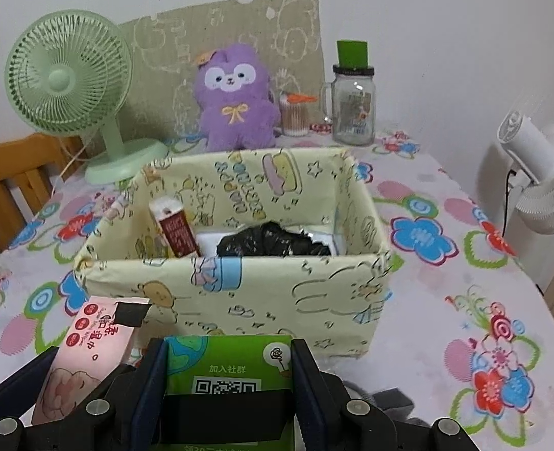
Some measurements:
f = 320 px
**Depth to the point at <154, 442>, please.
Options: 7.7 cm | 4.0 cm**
7.7 cm

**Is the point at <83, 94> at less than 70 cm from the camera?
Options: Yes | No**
Yes

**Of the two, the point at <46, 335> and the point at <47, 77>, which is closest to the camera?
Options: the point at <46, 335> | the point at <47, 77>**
the point at <46, 335>

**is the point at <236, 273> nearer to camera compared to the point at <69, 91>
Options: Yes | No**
Yes

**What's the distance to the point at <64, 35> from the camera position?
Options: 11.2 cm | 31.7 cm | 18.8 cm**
31.7 cm

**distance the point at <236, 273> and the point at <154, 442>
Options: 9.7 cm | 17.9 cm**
9.7 cm

